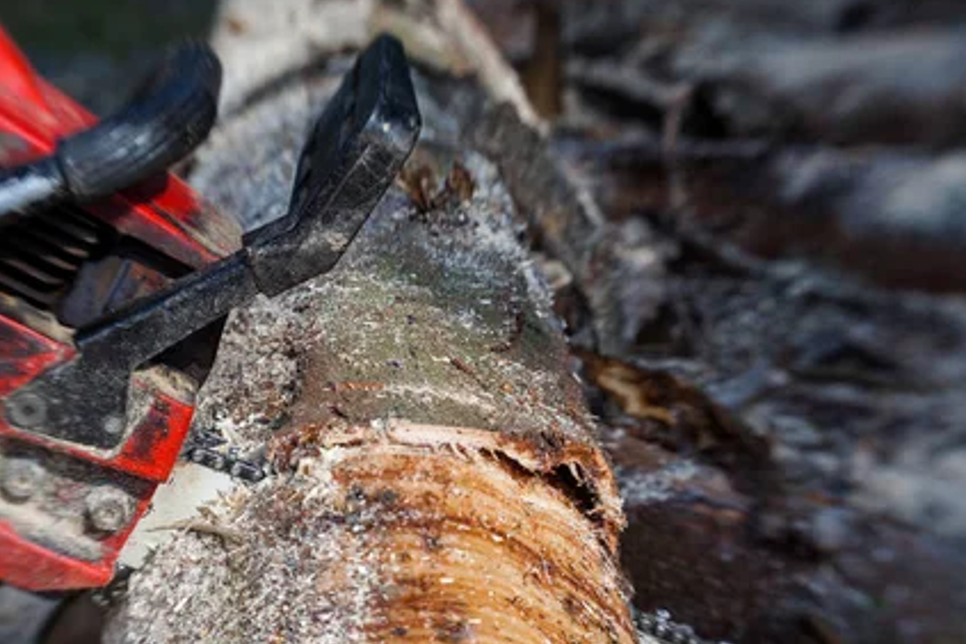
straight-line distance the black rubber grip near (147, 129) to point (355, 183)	9 cm
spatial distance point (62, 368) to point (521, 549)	22 cm
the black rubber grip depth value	40 cm
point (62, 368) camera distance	39 cm
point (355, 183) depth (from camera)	41 cm
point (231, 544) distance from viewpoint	44 cm
